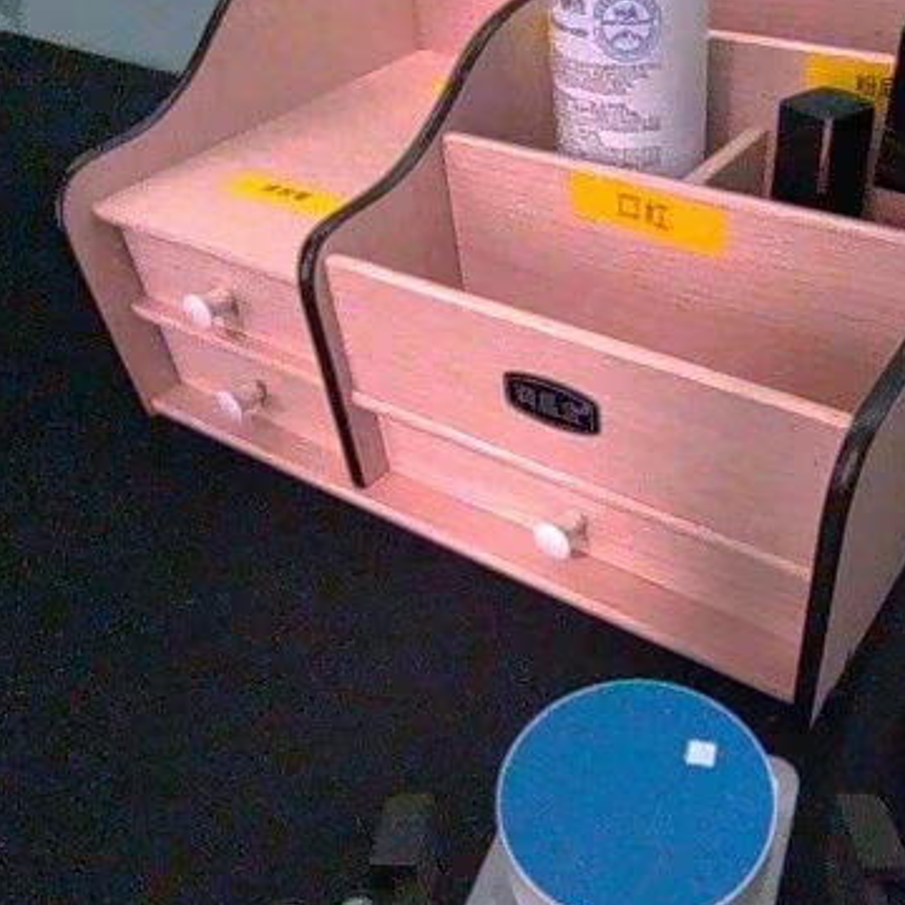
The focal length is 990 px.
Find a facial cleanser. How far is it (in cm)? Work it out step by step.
Pixel: (624, 38)
Edge pixels: (551, 43), (707, 43)
Apparent size = 707 - 551 = 156 px
True size: about 4.3 cm
Distance from the camera = focal length * true size / apparent size = 990 * 4.3 / 156 = 27.3 cm
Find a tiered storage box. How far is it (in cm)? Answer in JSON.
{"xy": [619, 390], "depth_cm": 24.5}
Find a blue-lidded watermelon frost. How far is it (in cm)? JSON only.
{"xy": [637, 818], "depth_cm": 17.4}
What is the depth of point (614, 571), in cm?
29.7
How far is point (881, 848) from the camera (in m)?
0.147
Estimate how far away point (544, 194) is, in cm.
29.4
